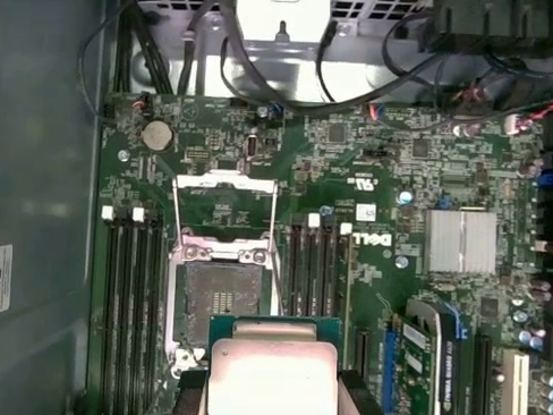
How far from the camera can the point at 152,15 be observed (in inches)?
12.48

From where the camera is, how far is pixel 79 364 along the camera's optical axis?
297mm

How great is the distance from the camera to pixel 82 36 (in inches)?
10.42

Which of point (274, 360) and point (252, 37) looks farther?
point (252, 37)

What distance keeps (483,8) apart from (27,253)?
0.267m

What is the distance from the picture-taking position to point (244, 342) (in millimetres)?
149

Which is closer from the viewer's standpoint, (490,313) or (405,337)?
(405,337)

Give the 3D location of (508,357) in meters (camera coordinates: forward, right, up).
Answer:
(0.308, 0.153, -0.100)

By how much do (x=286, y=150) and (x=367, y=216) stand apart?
7.2cm

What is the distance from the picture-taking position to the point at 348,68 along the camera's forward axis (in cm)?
32.7

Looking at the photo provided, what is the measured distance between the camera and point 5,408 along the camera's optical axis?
20.3cm

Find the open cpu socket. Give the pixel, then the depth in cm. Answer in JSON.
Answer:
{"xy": [215, 293], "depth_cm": 30.4}

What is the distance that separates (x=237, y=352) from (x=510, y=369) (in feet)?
0.776

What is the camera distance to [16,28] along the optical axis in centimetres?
17.9

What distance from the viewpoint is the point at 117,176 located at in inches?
11.97

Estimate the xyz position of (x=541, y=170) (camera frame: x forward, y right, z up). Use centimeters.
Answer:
(31.8, 18.1, 2.5)

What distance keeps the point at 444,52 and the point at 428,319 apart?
15.5 cm

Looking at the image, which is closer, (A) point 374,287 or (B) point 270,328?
(B) point 270,328
